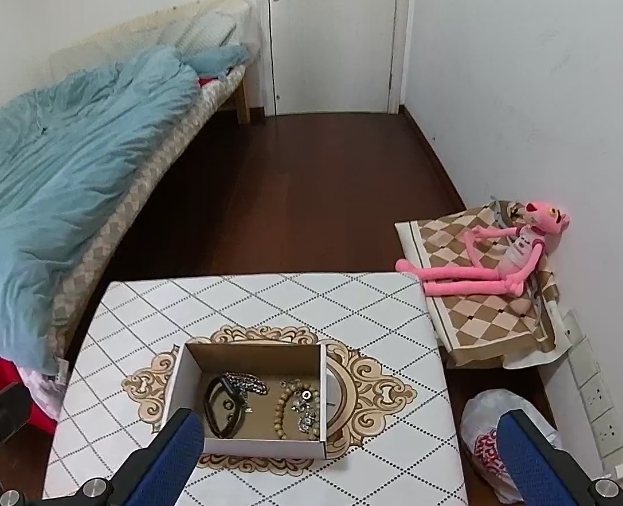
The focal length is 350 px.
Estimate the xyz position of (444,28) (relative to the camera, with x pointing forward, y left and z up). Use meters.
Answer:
(1.358, -0.581, 1.107)

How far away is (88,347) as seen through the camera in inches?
19.54

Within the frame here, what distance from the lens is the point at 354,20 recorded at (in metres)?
1.915

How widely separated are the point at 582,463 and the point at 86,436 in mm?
977

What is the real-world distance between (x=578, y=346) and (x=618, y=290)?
0.183m

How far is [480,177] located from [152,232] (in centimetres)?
134.9

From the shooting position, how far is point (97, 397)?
42.7 centimetres

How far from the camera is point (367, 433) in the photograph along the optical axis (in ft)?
1.247

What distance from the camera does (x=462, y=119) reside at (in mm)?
1314

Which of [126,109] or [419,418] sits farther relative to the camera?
[126,109]

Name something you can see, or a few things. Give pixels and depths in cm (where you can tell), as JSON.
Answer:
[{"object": "beaded bracelet", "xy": [286, 399]}, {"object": "plastic bag", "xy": [490, 438]}, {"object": "blue duvet", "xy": [26, 197]}, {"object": "open cardboard box", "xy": [189, 366], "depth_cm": 41.3}, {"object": "black band", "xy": [218, 409]}, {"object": "silver chain", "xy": [246, 381]}]

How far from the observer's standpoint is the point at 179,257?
1.320 m

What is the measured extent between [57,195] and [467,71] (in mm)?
1423

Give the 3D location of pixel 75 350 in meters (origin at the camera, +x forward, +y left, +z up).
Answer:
(0.657, 0.546, -0.193)

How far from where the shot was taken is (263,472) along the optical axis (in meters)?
0.351

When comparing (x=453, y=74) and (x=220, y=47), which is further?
(x=220, y=47)

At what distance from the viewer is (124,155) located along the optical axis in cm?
83.5

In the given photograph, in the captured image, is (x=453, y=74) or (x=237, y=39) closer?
(x=453, y=74)
